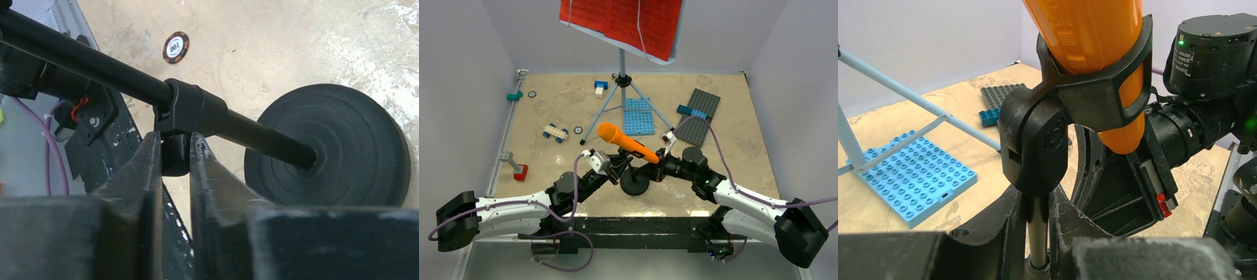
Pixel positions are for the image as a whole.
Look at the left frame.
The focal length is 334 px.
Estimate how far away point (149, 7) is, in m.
0.457
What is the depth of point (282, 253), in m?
0.031
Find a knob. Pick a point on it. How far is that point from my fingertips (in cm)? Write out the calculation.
Where the fingertips would meet: pixel (176, 159), depth ≈ 14.8 cm
Knob: pixel (176, 159), depth ≈ 13.8 cm
Ahead = object depth - fingertip depth = 13.8 - 14.8 = -1.0 cm
Right of the fingertips ≈ 0.0 cm
Down from the fingertips ≈ -0.2 cm
Distance = √(ahead² + right² + down²) = √((-1.0)² + 0.0² + (-0.2)²) = 1.0 cm
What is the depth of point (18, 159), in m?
0.595
